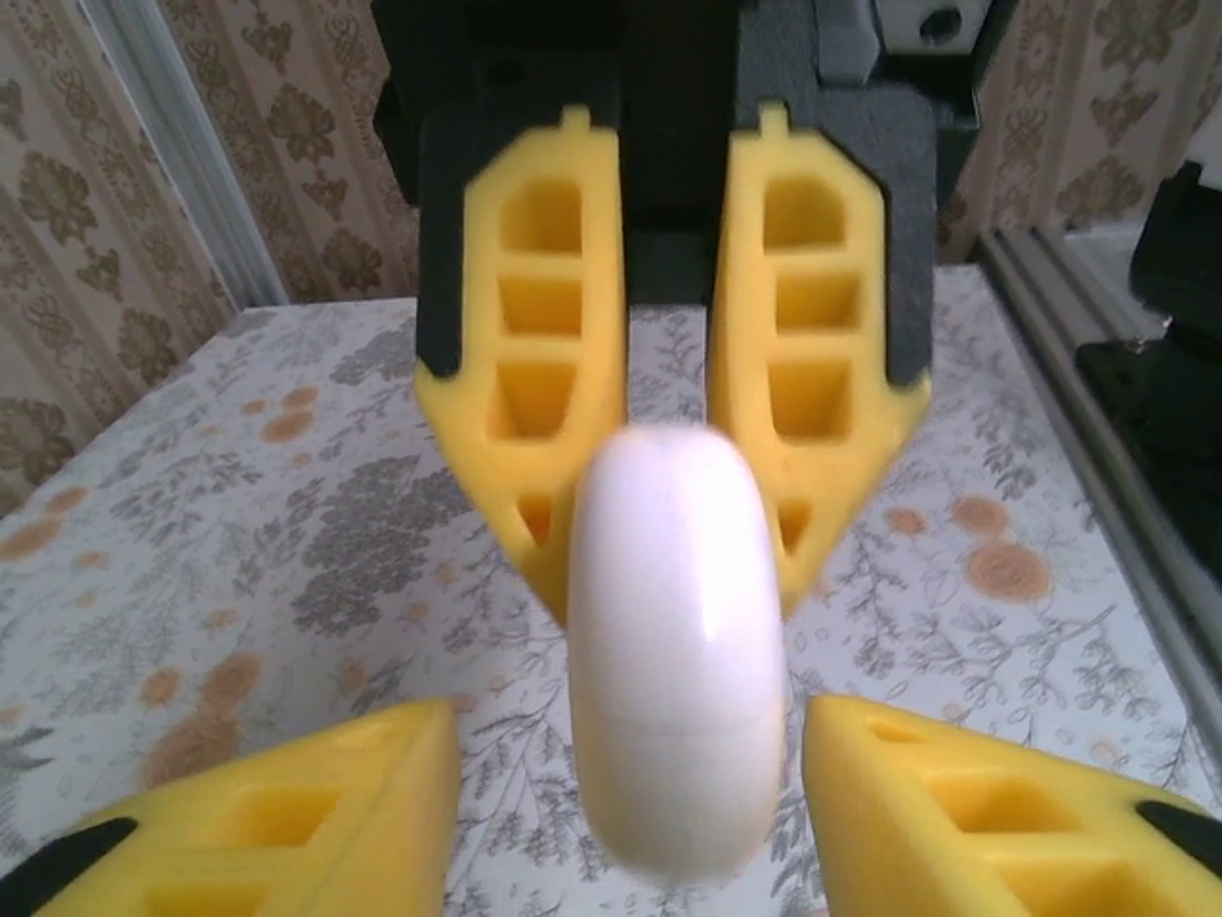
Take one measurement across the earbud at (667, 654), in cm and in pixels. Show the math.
Actual size ≈ 2.0 cm
Edge pixels: (570, 658), (784, 651)
Apparent size = √((784 - 570)² + (658 - 651)²) = 214 px
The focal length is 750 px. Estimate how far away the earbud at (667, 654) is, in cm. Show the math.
Distance = focal length × actual size / apparent size = 750 × 2.0 / 214 = 7.0 cm
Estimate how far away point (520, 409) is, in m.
0.102
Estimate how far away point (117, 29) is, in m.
0.639
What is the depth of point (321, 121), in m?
0.686
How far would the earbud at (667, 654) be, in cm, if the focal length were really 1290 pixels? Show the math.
Distance = focal length × actual size / apparent size = 1290 × 2.0 / 214 = 12.1 cm
